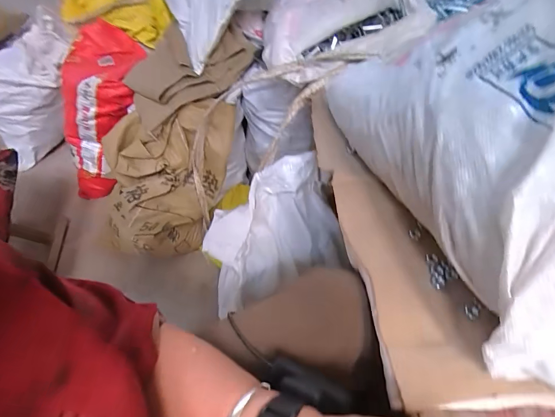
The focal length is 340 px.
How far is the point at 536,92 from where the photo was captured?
282 mm

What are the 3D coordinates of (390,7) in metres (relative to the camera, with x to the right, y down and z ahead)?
(0.268, -0.477, 0.797)

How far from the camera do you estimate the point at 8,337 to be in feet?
0.580

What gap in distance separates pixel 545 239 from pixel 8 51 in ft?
4.842

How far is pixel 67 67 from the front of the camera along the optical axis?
37.23 inches

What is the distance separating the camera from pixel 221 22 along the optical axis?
0.880m

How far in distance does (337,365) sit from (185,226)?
66.8cm

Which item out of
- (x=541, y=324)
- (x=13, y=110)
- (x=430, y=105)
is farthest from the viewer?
(x=13, y=110)

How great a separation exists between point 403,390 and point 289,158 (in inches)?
18.05

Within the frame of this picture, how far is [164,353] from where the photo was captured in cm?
30.1

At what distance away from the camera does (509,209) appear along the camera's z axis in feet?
0.807

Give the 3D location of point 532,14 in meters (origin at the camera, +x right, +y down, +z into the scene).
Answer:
(0.232, -0.177, 0.306)

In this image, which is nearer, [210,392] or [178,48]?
[210,392]

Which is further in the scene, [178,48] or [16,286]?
[178,48]

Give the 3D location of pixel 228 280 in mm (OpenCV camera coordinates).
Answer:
(-99, 147, 683)

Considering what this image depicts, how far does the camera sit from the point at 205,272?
37.41 inches

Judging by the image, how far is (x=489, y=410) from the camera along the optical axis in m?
0.284

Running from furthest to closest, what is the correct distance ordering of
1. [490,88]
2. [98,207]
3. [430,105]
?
[98,207] → [430,105] → [490,88]

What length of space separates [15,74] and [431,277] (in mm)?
1373

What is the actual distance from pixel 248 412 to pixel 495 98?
323 millimetres

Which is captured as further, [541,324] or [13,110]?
[13,110]

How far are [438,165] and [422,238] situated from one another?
0.390ft

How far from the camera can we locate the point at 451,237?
0.314 metres
